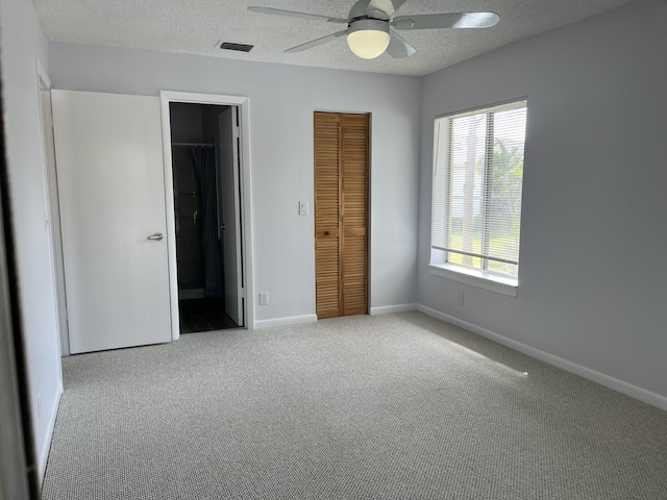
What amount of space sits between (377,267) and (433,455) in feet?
9.16

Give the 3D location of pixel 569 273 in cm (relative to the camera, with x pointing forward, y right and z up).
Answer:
(351, 172, -17)

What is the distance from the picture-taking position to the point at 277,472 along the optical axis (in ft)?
7.64

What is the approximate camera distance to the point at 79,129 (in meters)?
3.74

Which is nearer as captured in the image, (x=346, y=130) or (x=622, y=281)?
(x=622, y=281)

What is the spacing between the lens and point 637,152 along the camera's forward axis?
3018mm

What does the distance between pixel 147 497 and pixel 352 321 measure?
2975 millimetres

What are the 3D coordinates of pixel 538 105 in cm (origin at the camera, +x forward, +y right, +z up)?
(369, 157, 110)

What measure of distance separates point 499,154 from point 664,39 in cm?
146

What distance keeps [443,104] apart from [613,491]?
11.8ft

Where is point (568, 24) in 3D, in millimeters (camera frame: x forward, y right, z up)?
(3398, 1659, 1592)

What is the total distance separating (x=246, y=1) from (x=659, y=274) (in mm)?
3021

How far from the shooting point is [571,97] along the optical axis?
3.42 meters

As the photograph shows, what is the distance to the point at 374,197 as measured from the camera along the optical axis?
16.4 feet

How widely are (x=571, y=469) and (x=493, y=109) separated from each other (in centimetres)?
294

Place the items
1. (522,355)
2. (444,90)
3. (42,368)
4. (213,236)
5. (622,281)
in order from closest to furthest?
(42,368) < (622,281) < (522,355) < (444,90) < (213,236)

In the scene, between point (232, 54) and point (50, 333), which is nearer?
point (50, 333)

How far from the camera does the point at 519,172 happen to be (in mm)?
3934

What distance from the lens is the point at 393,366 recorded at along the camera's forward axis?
3.67 m

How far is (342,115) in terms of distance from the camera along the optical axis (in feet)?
15.9

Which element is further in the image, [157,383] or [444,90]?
[444,90]

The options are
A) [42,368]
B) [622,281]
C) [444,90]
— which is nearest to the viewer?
[42,368]

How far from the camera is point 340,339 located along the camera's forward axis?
4.33m
